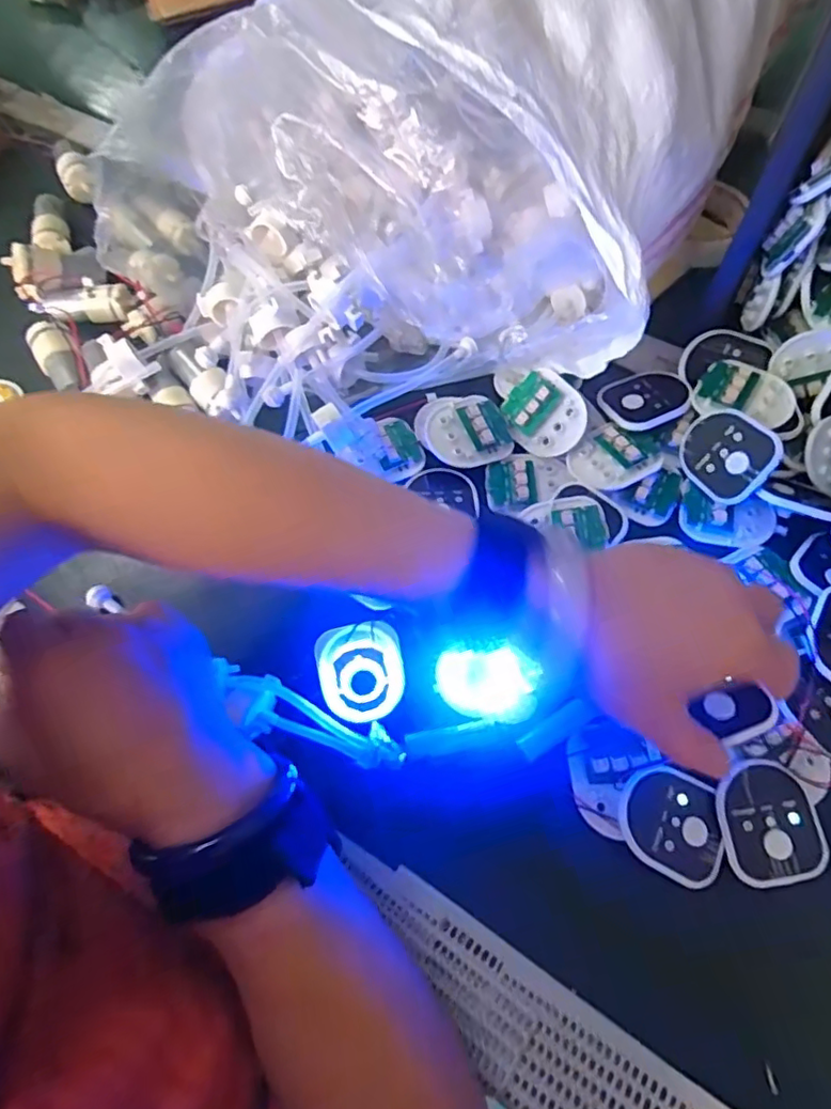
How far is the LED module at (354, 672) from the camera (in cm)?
35.6
